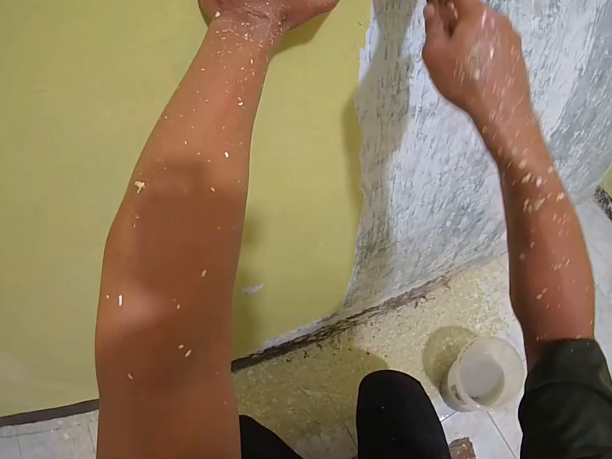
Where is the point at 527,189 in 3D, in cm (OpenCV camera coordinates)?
(16.1, -2.8, 20.7)

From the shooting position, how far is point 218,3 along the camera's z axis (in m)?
0.217

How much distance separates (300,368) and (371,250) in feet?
1.561

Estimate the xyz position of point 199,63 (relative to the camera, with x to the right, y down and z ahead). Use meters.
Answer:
(-0.075, -0.113, 0.203)

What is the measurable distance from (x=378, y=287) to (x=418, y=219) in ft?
0.840

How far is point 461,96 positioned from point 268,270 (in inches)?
17.99

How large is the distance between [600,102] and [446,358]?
2.971 ft

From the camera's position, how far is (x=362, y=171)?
0.483 metres

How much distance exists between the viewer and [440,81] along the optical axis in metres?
0.216

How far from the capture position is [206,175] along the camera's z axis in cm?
17.9

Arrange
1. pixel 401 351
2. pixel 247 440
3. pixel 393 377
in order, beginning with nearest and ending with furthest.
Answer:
pixel 393 377 < pixel 247 440 < pixel 401 351

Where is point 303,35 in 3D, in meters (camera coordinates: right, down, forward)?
(-0.004, -0.185, 0.286)

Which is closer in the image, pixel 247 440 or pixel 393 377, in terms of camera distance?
pixel 393 377

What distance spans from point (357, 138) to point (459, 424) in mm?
877

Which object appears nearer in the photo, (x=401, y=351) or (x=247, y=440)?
(x=247, y=440)

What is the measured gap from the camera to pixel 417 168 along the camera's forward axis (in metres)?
0.528

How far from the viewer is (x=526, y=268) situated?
23.5cm

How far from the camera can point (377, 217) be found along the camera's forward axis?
0.591 meters

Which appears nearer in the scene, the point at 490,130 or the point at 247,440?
the point at 490,130

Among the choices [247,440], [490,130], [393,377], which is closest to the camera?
[490,130]

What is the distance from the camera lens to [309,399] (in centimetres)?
88.6

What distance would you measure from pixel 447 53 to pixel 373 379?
2.223ft

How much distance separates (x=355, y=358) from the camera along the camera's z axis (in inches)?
37.47
